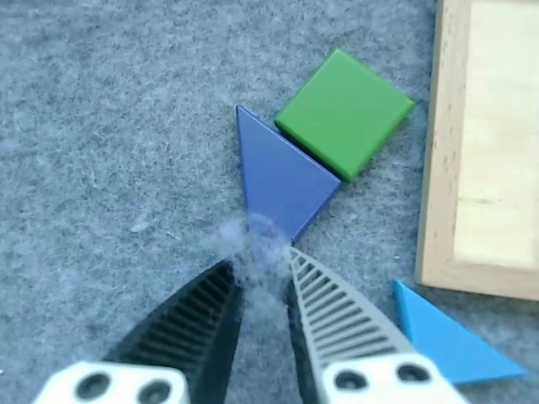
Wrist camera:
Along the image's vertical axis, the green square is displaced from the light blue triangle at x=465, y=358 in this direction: up.
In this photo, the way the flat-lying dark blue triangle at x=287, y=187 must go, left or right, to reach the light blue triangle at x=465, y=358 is right.
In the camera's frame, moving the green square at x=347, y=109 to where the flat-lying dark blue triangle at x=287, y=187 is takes 0.02 meters left, 0.03 meters down and 0.00 meters back.
